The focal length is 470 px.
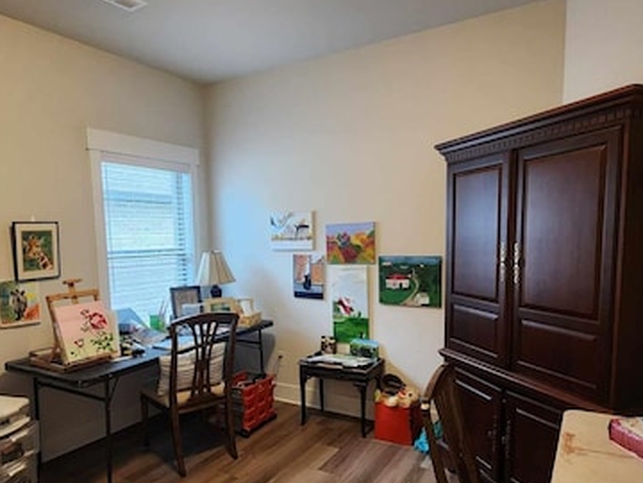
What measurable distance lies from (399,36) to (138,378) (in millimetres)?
3073

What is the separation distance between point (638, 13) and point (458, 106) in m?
0.98

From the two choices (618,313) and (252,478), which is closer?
(618,313)

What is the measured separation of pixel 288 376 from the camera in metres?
3.85

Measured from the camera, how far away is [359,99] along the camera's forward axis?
3.55 metres

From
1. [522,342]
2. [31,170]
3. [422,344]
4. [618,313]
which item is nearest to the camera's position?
[618,313]

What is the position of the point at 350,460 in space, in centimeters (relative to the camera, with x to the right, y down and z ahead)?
(18, 140, 287)

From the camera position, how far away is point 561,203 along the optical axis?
6.98 feet

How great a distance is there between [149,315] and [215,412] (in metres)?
0.93

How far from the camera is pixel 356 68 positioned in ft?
11.7

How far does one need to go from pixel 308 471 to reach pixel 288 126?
254cm

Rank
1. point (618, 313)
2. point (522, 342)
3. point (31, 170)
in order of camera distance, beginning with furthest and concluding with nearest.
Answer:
1. point (31, 170)
2. point (522, 342)
3. point (618, 313)

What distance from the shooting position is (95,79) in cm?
324

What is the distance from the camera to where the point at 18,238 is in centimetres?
269

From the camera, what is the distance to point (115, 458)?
9.23ft

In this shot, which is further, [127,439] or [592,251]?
[127,439]

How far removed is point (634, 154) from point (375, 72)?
1.97 meters

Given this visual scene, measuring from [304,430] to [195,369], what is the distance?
102 centimetres

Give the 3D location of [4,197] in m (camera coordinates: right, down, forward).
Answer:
(-1.88, -0.25, 2.66)

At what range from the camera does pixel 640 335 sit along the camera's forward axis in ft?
6.27

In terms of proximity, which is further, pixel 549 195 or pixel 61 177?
pixel 61 177

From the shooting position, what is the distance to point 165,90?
379 cm

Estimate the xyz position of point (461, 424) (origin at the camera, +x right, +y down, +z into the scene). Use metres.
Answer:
(0.46, 0.63, 1.57)
